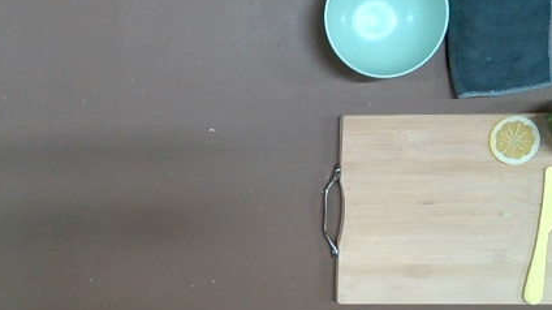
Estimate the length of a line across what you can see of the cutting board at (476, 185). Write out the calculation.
True size ≈ 23.5 cm
Edge pixels: (476, 302), (477, 114)
Size in the image = √((477 − 476)² + (302 − 114)²) = 188 px
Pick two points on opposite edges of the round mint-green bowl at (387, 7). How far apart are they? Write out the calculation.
True size ≈ 13.1 cm
Edge pixels: (324, 14), (448, 14)
Size in the image = 448 − 324 = 124 px
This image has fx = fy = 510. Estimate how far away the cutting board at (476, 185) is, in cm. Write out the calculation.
Depth = focal length × true size / size in the image = 510 × 23.5 / 188 = 63.8 cm
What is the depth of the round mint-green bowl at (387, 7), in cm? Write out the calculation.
Depth = focal length × true size / size in the image = 510 × 13.1 / 124 = 53.9 cm
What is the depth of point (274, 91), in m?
0.604
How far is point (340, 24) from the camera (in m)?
0.571
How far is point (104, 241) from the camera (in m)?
0.636
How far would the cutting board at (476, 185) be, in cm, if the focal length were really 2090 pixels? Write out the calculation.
Depth = focal length × true size / size in the image = 2090 × 23.5 / 188 = 261.2 cm
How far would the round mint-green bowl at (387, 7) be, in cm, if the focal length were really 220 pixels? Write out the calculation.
Depth = focal length × true size / size in the image = 220 × 13.1 / 124 = 23.2 cm
